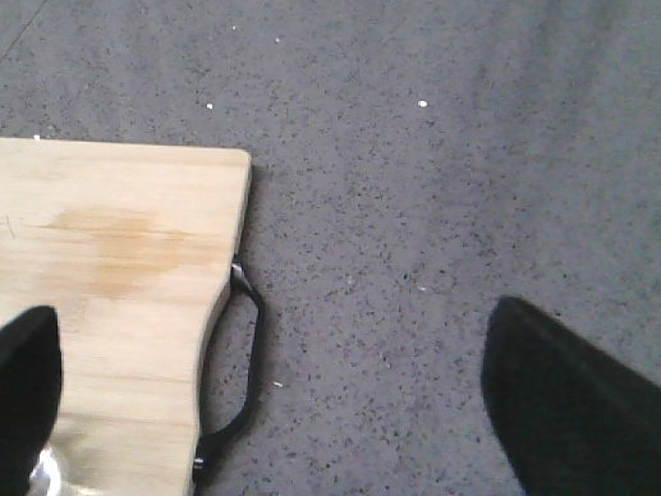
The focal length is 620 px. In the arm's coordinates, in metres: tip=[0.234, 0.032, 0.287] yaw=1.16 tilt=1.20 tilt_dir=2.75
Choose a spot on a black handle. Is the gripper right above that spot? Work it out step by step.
Black handle: at (212, 444)
Going straight down, the gripper lands: below the image
Error right in the image ≈ -0.040 m
Error up in the image ≈ 0.057 m
Image right, in the arm's axes = (cos(yaw), sin(yaw)) = (cos(1.16), sin(1.16)) = (0.399, 0.917)
Image up, in the arm's axes = (-sin(yaw), cos(yaw)) = (-0.917, 0.399)
Move = error right * image right + error up * image up = -0.040 * (0.399, 0.917) + 0.057 * (-0.917, 0.399) = (-0.068, -0.014) m
Goal = tip + move = (0.234, 0.032) + (-0.068, -0.014) = (0.166, 0.018) m
Length of the move = sqrt((-0.068)^2 + (-0.014)^2) = 0.069 m
Lined up (within 0.02 m)? 0.069 >= 0.02, so no
